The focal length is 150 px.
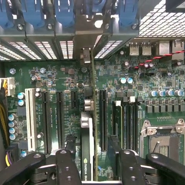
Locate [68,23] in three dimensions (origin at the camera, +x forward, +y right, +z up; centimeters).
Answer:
(10.2, -1.6, 4.6)

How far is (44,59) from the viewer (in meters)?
0.200

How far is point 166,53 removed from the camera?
0.207 metres

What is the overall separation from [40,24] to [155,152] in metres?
0.235

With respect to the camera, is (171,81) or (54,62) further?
(171,81)

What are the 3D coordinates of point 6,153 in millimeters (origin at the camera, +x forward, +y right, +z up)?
(187, -111, -80)

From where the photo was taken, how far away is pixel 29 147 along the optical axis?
0.200 m

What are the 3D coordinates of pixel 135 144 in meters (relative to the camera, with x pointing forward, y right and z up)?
(0.233, 0.065, -0.079)

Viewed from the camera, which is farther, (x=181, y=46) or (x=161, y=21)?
(x=181, y=46)

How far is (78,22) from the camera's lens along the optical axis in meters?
0.107

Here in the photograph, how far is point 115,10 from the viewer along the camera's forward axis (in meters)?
0.108

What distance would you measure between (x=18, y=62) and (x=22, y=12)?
0.132 meters

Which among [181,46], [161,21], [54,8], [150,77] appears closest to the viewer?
[54,8]

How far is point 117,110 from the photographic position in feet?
0.687

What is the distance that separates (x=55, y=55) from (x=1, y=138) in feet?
0.445

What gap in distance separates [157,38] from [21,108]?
20.0 cm

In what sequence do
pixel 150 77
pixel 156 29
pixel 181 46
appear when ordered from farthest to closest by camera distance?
pixel 150 77, pixel 181 46, pixel 156 29

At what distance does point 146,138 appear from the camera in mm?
235

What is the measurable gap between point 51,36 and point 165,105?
19.8 centimetres

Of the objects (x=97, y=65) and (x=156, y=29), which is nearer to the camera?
(x=156, y=29)

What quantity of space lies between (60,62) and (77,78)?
3.3 cm

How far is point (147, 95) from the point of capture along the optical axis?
0.234 meters

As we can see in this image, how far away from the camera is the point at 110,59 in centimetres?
22.4
